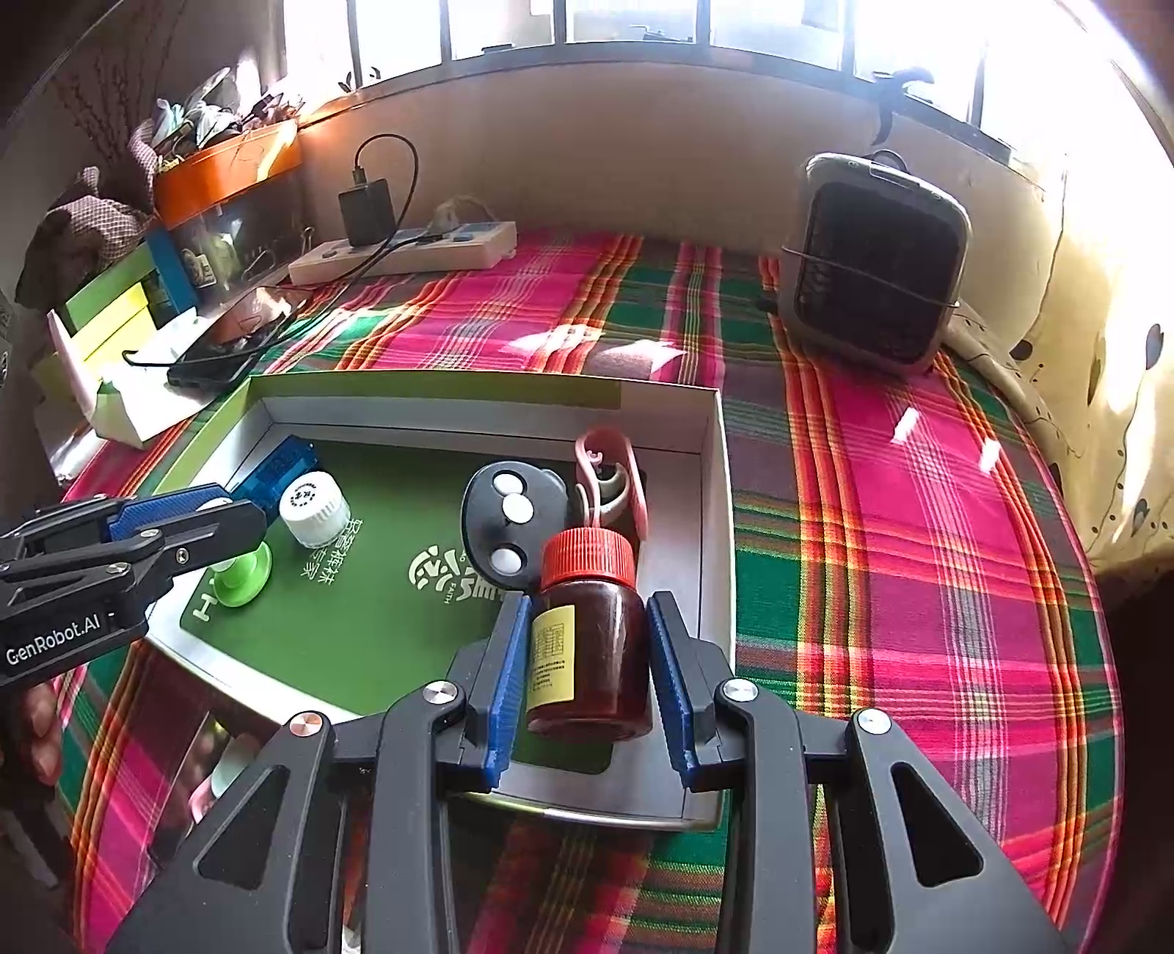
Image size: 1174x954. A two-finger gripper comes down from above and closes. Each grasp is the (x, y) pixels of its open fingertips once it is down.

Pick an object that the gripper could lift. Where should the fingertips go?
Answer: [[599, 865], [602, 773]]

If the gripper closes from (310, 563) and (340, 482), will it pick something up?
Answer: Yes

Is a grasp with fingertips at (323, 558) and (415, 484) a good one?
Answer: No

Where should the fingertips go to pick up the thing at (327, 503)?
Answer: [[277, 553], [365, 487]]

